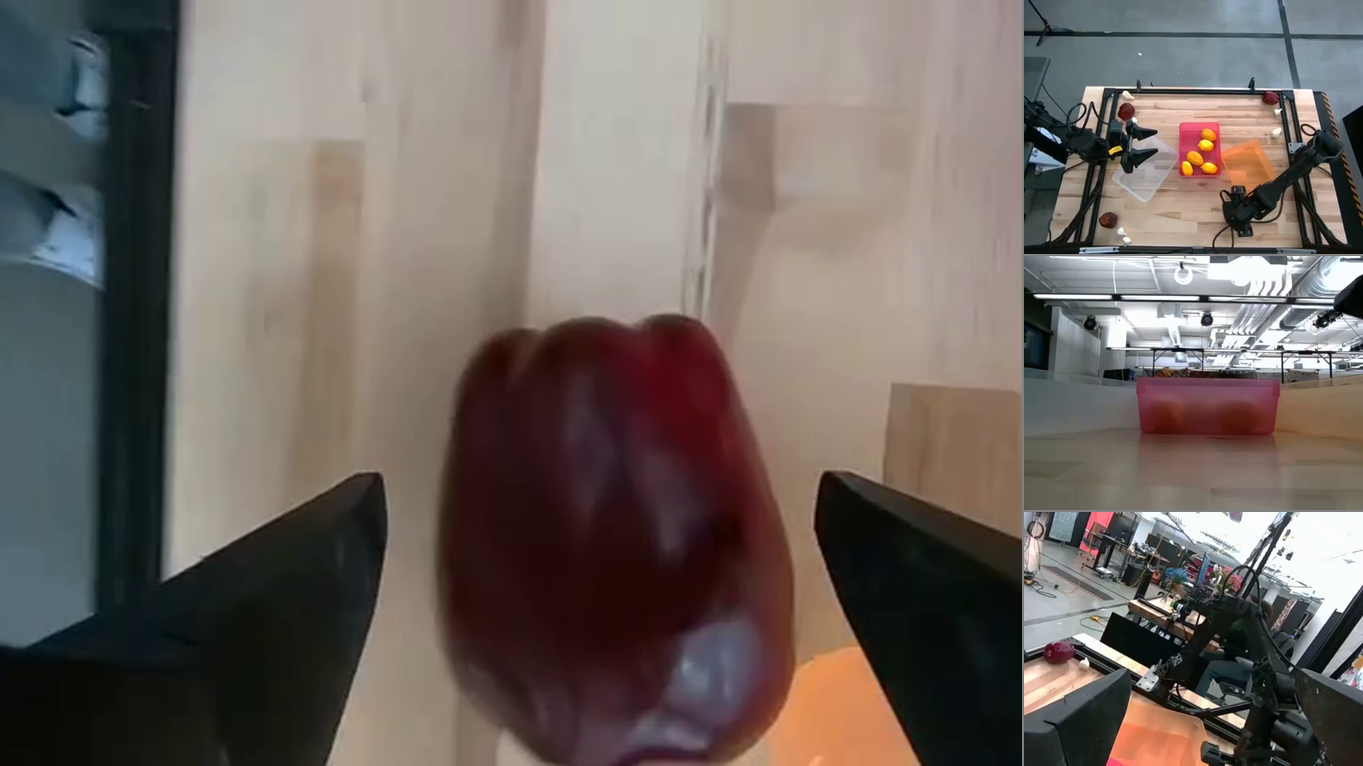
**Question:** Relative to the gripper's current aim, how far over and up or down is the dark red fruit at pixel 616,530, in mm?
**Answer:** 0 mm left, then 3 mm down

